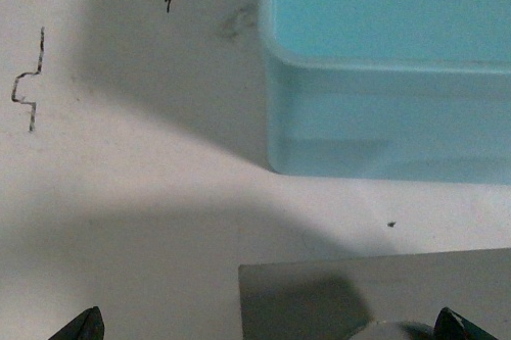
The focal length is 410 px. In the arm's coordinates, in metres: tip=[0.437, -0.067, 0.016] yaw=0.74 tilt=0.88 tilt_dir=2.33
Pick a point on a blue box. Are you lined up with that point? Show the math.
Blue box: at (404, 77)
Where the gripper would land if lowered straight down: (254, 320)
Offset right in the picture ≈ 0.042 m
Offset up in the picture ≈ 0.066 m
Picture right, in the arm's axes = (cos(yaw), sin(yaw)) = (cos(0.74), sin(0.74)) = (0.738, 0.674)
Picture up, in the arm's axes = (-sin(yaw), cos(yaw)) = (-0.674, 0.738)
Move = offset right × picture right + offset up × picture up = 0.042 × (0.738, 0.674) + 0.066 × (-0.674, 0.738) = (-0.013, 0.077) m
Target = tip + move = (0.437, -0.067) + (-0.013, 0.077) = (0.424, 0.010) m
Distance to move = √((-0.013)² + 0.077²) = 0.078 m
Lined up (within 0.02 m)? 0.078 ≥ 0.02, so no
